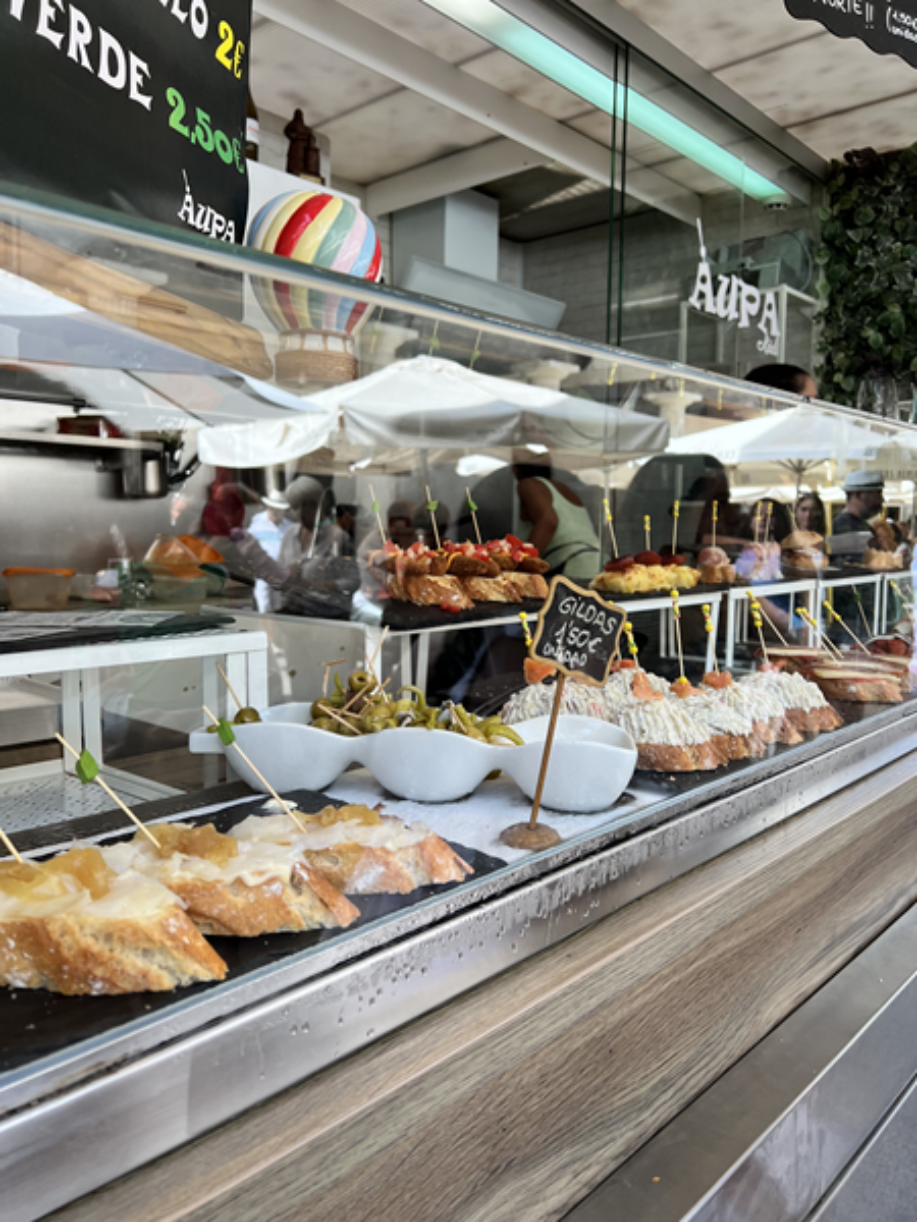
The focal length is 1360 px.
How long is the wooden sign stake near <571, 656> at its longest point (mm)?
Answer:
139 mm
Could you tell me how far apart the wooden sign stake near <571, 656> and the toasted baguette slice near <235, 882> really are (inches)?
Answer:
9 in
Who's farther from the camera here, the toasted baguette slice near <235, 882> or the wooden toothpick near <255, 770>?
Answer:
the wooden toothpick
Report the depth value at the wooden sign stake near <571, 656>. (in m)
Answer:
0.72 m
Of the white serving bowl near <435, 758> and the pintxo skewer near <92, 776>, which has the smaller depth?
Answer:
the pintxo skewer
